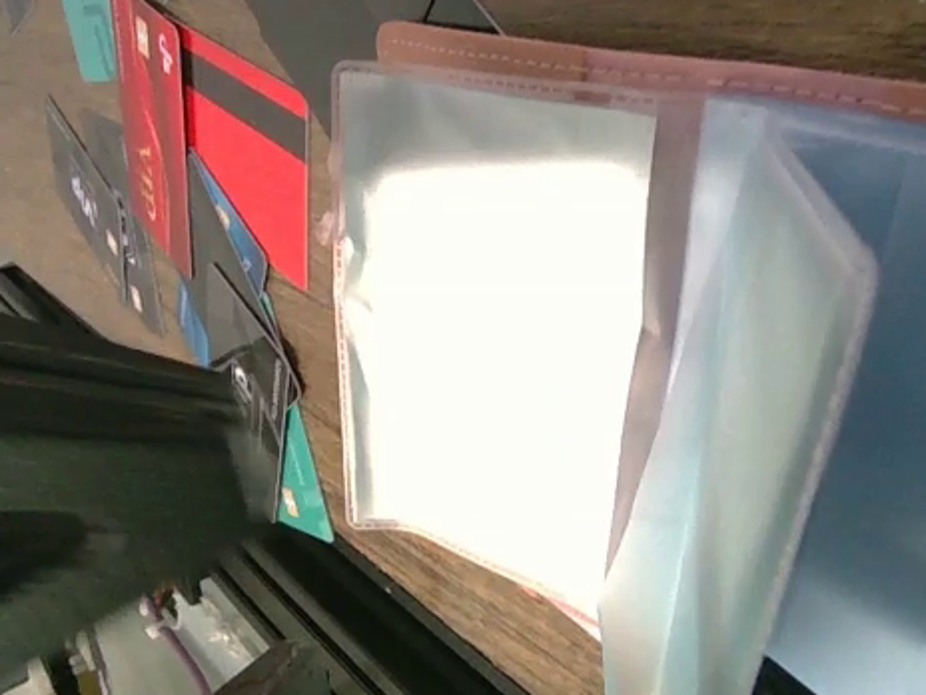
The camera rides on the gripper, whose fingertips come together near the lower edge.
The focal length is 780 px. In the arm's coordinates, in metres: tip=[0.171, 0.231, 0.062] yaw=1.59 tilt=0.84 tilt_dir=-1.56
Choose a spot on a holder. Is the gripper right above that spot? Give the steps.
Holder: at (769, 84)
Spot straight below the gripper: (753, 530)
Offset right in the picture ≈ -0.006 m, after correcting for the viewing angle (in raw pixels, the point is right of the landing spot)
Offset up in the picture ≈ 0.066 m
Picture right, in the arm's axes = (cos(yaw), sin(yaw)) = (cos(1.59), sin(1.59)) = (-0.019, 1.000)
Picture up, in the arm's axes = (-sin(yaw), cos(yaw)) = (-1.000, -0.019)
Move = offset right * picture right + offset up * picture up = -0.006 * (-0.019, 1.000) + 0.066 * (-1.000, -0.019) = (-0.066, -0.007) m
Target = tip + move = (0.171, 0.231) + (-0.066, -0.007) = (0.105, 0.224) m
Distance to move = sqrt((-0.066)^2 + (-0.007)^2) = 0.066 m
Lined up (within 0.02 m)? 0.066 >= 0.02, so no
